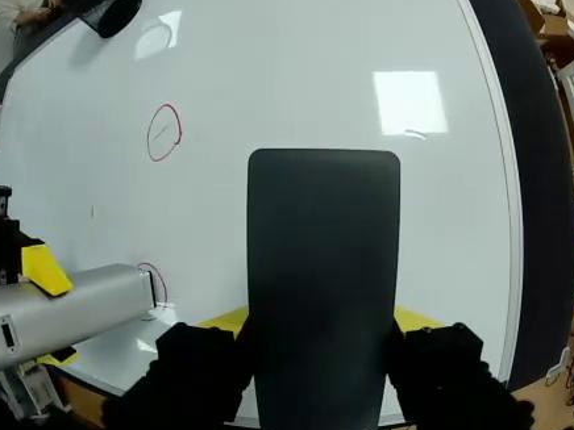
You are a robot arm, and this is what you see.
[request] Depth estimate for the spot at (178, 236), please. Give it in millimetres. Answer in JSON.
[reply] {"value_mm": 247}
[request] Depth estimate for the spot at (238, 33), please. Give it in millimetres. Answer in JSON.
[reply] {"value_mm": 240}
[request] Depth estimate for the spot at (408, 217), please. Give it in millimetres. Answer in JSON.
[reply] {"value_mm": 215}
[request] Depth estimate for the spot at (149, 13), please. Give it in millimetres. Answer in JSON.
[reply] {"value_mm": 261}
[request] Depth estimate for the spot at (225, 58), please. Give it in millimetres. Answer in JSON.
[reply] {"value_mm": 241}
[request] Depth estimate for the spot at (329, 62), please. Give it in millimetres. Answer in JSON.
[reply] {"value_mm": 225}
